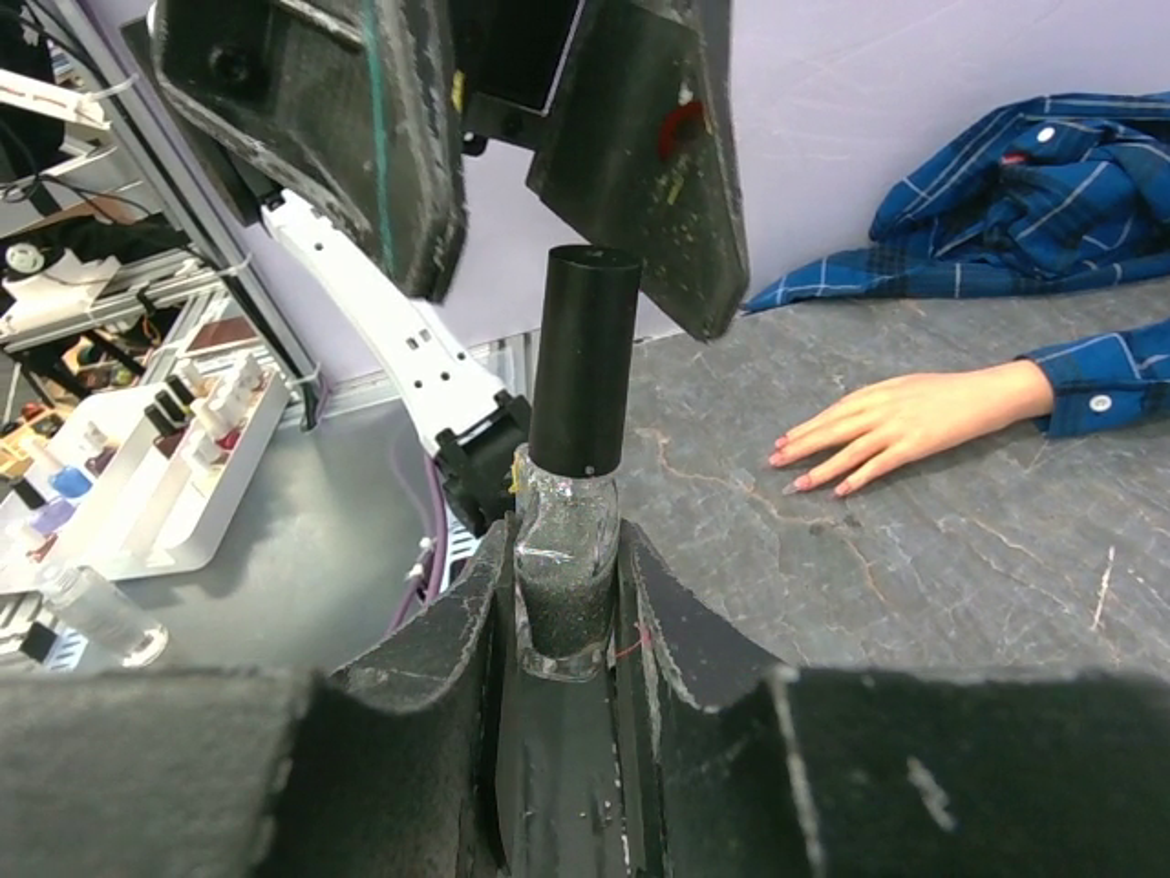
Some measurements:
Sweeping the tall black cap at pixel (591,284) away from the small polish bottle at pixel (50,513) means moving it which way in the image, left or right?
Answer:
right
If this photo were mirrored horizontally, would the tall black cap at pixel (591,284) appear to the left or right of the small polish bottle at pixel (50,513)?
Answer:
left
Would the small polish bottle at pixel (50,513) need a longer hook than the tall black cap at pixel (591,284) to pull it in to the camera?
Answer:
yes
